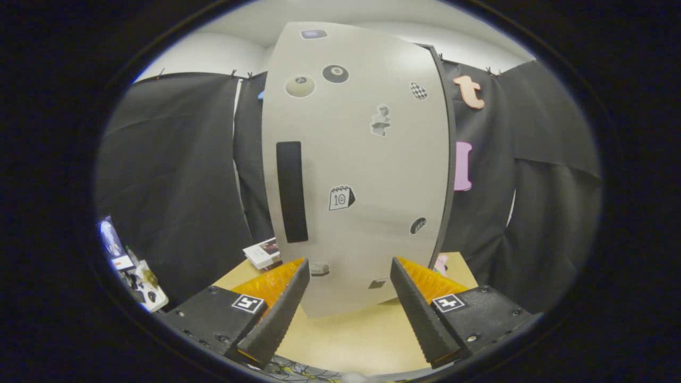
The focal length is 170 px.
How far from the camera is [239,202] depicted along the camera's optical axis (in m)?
0.98

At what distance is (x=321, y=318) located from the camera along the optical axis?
42.2cm

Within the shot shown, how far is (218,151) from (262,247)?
28.56 inches

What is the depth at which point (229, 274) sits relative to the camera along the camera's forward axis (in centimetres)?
60.3

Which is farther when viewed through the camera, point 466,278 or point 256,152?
point 256,152

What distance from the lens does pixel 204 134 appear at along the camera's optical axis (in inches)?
28.49

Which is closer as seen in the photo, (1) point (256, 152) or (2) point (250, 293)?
(2) point (250, 293)

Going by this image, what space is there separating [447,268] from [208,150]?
1502 mm

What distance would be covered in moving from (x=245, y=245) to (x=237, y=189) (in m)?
0.43

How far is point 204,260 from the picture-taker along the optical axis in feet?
2.45

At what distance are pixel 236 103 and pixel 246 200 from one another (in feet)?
2.61

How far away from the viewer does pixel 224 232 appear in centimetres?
88.8

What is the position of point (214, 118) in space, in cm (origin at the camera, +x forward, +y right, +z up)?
(75.1, -82.5, 58.0)

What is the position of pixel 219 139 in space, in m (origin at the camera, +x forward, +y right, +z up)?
(0.823, -0.782, 0.421)

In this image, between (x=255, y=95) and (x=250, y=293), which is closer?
(x=250, y=293)

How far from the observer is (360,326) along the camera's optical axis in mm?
380

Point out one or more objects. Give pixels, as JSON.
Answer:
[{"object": "shoe cabinet", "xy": [362, 159]}, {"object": "dark handle strip", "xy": [292, 191]}]

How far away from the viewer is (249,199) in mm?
979
